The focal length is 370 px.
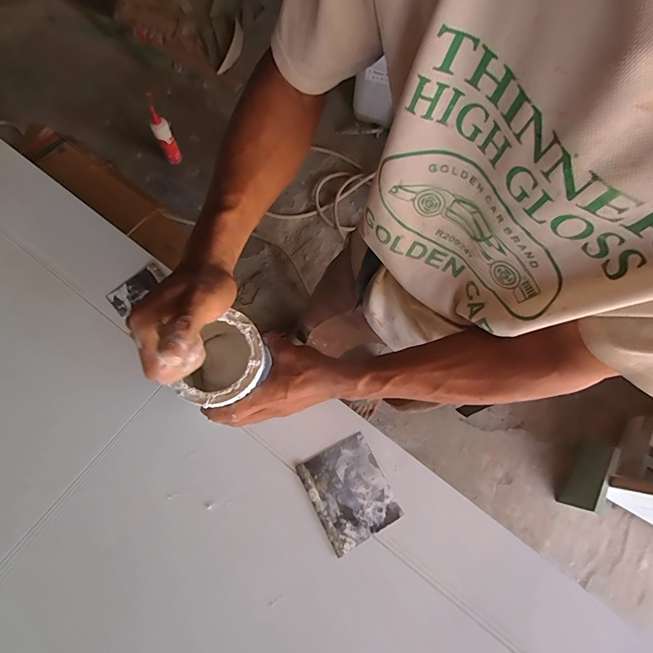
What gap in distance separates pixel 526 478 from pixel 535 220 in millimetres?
1268

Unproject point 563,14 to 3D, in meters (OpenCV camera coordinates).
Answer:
(0.115, -0.151, 0.177)

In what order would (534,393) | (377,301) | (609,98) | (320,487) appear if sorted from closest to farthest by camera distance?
(609,98) → (534,393) → (320,487) → (377,301)

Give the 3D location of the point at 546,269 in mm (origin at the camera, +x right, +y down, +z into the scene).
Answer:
(171, -45, 285)

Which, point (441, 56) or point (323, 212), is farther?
point (323, 212)

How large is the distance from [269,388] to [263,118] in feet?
0.93

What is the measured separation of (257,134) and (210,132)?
149.6 cm

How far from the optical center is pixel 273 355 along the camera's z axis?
1.464 feet

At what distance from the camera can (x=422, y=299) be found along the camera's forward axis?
41.7cm

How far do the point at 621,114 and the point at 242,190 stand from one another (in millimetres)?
288

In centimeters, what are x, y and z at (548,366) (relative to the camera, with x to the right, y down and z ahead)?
(20.0, 3.6, 33.1)

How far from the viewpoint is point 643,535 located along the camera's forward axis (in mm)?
1222

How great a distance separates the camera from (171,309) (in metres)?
0.28

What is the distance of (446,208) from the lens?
33.3 cm

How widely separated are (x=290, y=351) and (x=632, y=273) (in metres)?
0.33

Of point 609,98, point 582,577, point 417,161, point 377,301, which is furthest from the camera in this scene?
point 582,577

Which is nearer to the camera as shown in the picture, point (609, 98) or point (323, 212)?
point (609, 98)

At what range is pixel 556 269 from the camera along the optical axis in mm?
278

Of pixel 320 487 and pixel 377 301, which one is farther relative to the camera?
pixel 377 301

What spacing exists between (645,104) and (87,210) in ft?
2.08

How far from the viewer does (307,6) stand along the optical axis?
0.991 feet

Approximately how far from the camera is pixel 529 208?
25.4cm

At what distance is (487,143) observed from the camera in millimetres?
260
